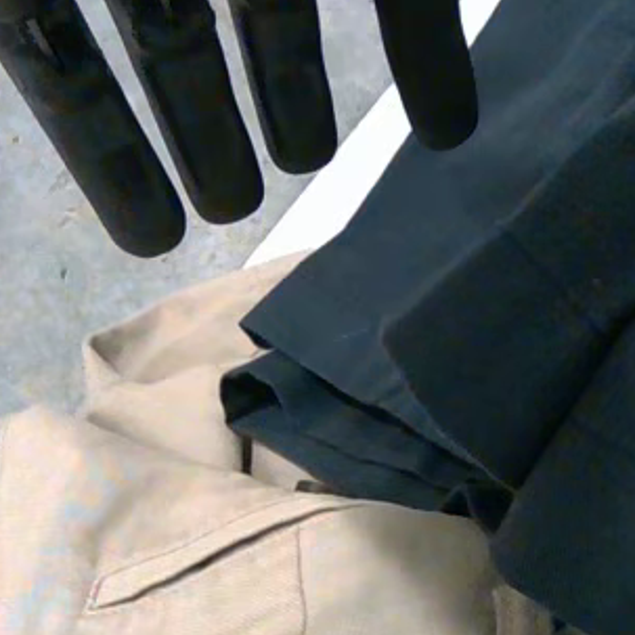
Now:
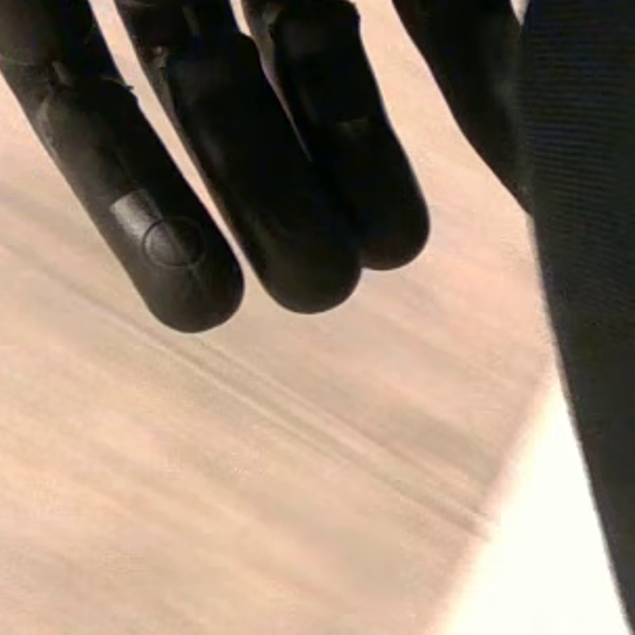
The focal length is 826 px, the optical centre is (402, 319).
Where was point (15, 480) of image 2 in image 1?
out of view
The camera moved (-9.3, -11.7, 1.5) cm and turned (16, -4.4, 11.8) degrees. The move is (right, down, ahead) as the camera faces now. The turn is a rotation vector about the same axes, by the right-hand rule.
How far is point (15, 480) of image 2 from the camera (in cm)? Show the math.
In image 1: out of view, so can't triangulate
Depth ≈ 54.2 cm
